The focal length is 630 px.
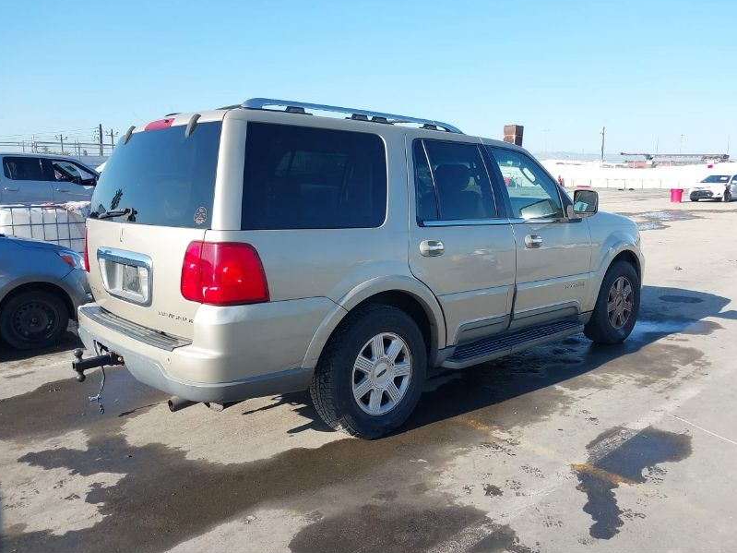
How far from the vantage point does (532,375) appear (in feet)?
17.8

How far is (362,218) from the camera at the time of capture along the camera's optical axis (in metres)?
3.91

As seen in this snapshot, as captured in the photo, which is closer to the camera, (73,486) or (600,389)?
(73,486)

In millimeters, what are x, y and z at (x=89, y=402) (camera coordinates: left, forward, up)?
(2150, 4855, -976)

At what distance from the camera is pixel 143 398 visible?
195 inches

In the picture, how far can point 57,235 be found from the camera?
29.1 ft

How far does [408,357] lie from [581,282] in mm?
2183

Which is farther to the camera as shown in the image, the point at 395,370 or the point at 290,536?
the point at 395,370

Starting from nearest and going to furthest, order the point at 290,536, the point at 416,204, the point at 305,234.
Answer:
the point at 290,536, the point at 305,234, the point at 416,204

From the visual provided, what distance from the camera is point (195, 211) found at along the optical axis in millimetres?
3454

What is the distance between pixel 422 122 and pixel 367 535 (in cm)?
295

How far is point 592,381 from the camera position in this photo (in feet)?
17.2

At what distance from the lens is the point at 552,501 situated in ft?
10.9

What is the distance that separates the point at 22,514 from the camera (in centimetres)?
326

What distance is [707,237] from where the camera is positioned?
51.6 feet

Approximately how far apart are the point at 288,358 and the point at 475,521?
1320mm

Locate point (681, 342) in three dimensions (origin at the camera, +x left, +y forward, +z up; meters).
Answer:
(-3.23, 6.41, -0.69)

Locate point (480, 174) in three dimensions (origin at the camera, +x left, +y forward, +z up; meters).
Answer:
(-0.86, 4.80, 0.78)

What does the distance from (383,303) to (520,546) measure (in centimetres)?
170

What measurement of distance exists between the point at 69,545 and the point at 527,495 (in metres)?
2.32

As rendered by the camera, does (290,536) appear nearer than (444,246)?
Yes

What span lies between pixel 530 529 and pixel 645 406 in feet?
6.71

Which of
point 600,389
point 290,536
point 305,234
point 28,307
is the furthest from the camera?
point 28,307
